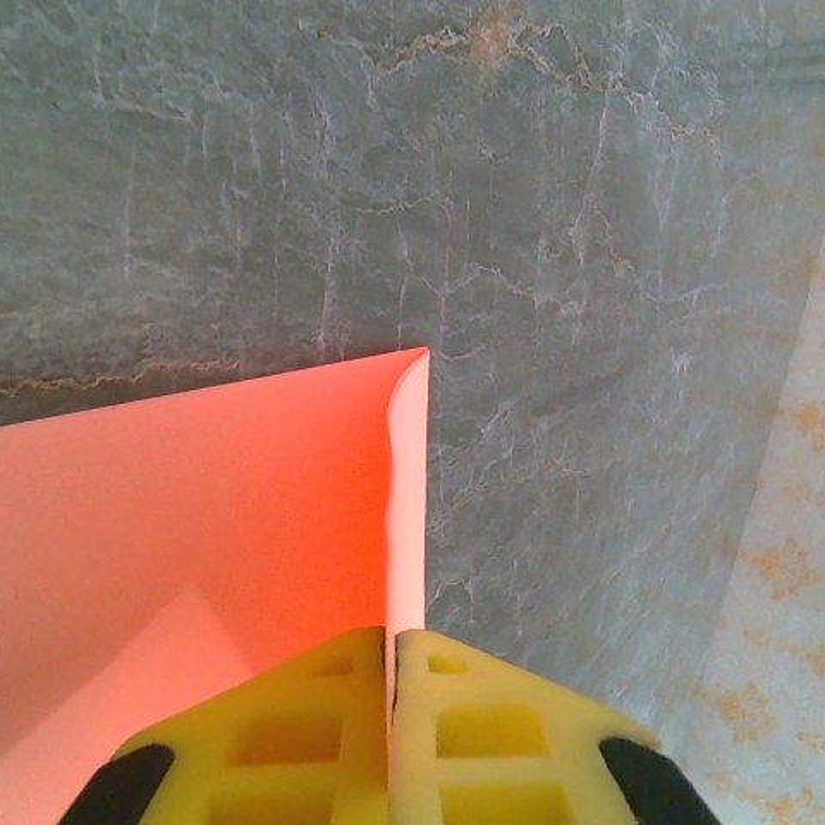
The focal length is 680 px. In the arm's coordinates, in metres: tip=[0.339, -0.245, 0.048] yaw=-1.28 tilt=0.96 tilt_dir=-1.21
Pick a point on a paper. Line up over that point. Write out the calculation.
Paper: pixel (114, 562)
Where the gripper would land: (249, 585)
Error right in the picture ≈ -0.021 m
Error up in the picture ≈ 0.016 m
Picture right, in the arm's axes = (cos(yaw), sin(yaw)) = (cos(-1.28), sin(-1.28)) = (0.287, -0.958)
Picture up, in the arm's axes = (-sin(yaw), cos(yaw)) = (0.958, 0.287)
Move = error right * picture right + error up * picture up = -0.021 * (0.287, -0.958) + 0.016 * (0.958, 0.287) = (0.009, 0.025) m
Target = tip + move = (0.339, -0.245) + (0.009, 0.025) = (0.348, -0.220) m
Length of the move = sqrt(0.009^2 + 0.025^2) = 0.027 m
Lined up before the move (within 0.02 m)? 0.027 >= 0.02, so no
